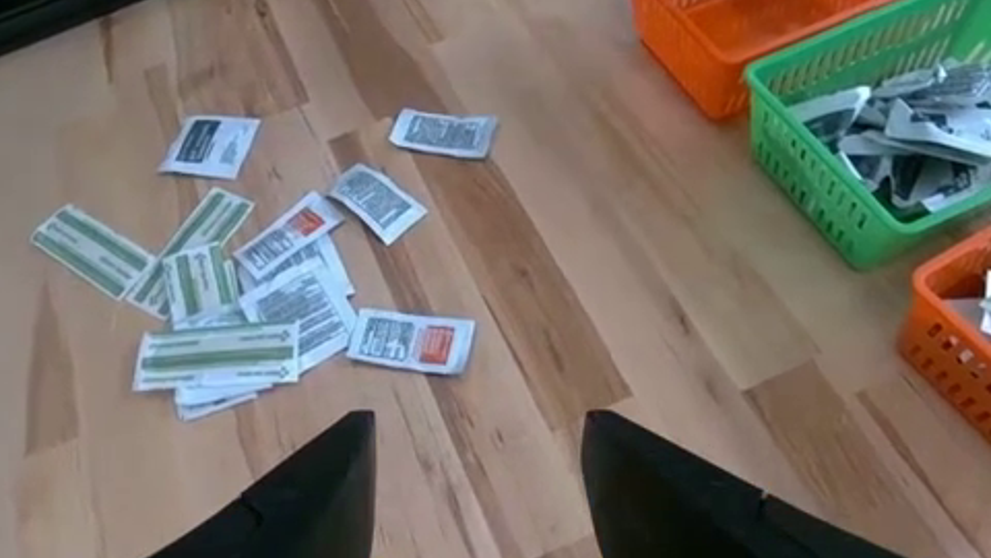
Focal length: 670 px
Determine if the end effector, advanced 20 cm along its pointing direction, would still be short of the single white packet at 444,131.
yep

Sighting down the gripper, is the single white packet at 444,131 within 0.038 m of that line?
yep

